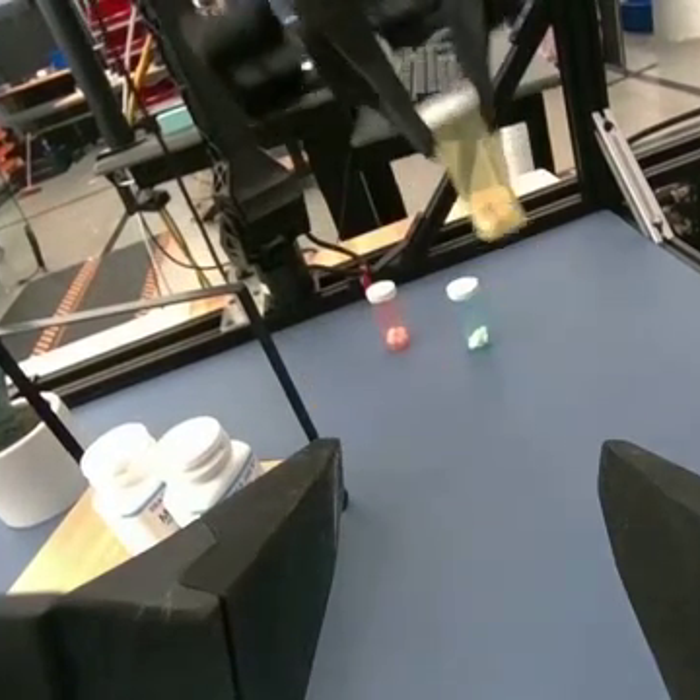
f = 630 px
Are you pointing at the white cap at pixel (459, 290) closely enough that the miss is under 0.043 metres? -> No.
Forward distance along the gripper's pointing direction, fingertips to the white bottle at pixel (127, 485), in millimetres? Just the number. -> 196
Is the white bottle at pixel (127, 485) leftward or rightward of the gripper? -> left
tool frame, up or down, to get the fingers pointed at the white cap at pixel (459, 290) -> down
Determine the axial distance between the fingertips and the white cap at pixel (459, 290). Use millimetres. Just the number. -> 422
